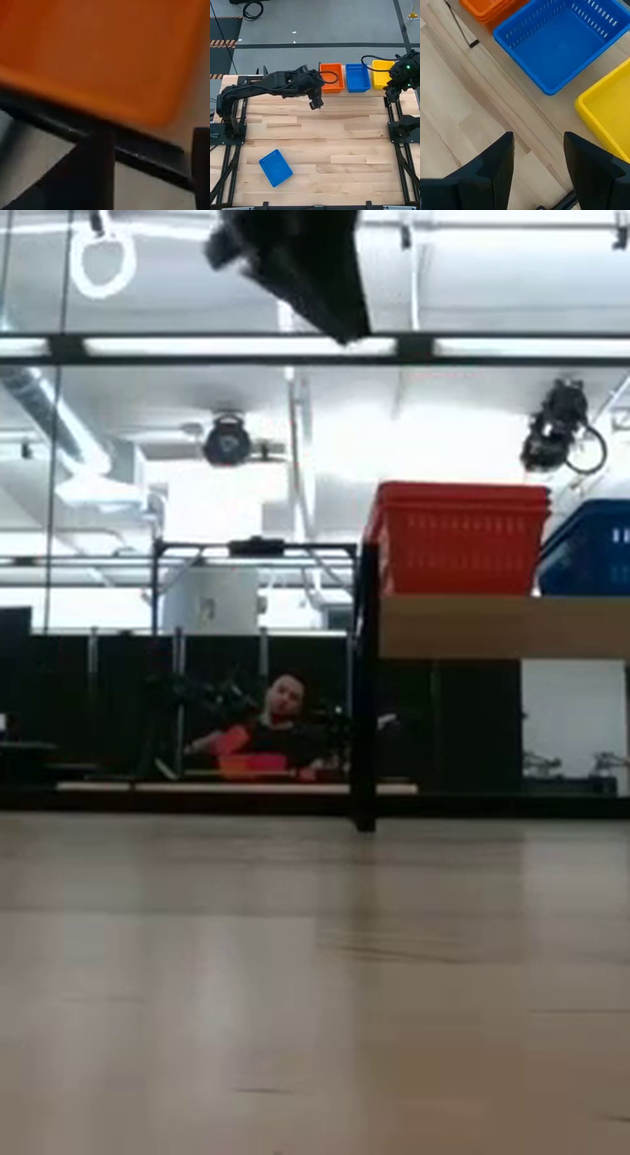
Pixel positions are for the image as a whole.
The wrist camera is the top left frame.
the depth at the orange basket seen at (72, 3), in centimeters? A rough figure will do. Estimated at 29 cm.
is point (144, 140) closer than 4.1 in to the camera Nope
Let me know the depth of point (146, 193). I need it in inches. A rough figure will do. 16 in or so.
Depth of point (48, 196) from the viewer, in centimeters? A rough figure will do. Depth: 7 cm.
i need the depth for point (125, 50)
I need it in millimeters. Somewhere near 270 mm.
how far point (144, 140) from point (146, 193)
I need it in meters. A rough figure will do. Somewhere around 0.19 m.
